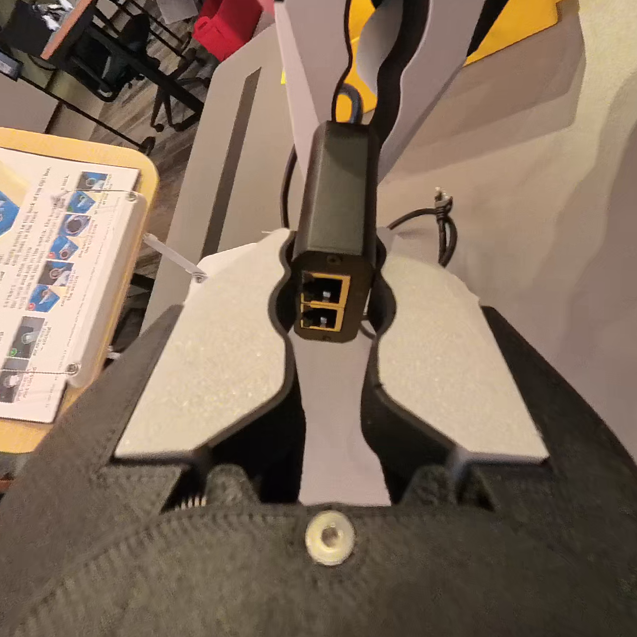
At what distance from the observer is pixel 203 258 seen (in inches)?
25.38

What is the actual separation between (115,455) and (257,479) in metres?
0.357

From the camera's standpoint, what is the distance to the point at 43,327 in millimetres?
410

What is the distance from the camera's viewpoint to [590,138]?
0.966 ft

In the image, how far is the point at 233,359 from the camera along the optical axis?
8.2 cm

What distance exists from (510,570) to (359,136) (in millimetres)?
103

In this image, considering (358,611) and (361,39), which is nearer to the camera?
(358,611)

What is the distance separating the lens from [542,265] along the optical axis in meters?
0.300

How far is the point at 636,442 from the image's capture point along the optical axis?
0.804 ft

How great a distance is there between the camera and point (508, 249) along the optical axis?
0.320 m

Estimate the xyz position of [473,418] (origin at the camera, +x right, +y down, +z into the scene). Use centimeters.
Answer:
(2.7, 1.7, 6.9)

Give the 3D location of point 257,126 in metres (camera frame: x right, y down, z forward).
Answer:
(-0.106, -0.342, 0.653)

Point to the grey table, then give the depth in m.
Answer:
[574,254], 0.287 m

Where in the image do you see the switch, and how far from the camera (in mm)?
(334, 203), 99 mm

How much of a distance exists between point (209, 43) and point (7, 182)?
2670 mm

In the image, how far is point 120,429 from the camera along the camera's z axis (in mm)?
70

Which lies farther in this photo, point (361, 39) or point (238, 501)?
point (361, 39)
